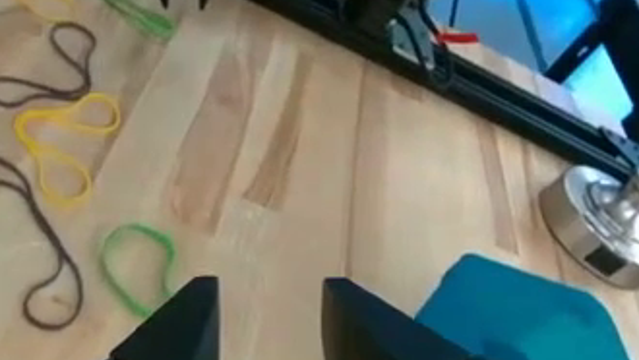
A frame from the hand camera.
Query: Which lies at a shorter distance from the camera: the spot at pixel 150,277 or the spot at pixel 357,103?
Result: spot at pixel 150,277
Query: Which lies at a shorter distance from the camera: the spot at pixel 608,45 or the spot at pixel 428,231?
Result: spot at pixel 428,231
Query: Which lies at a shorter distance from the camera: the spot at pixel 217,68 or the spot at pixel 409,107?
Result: spot at pixel 217,68
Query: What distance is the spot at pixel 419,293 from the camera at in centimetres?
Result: 47.9
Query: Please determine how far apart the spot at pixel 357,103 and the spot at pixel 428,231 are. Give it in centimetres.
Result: 15.2
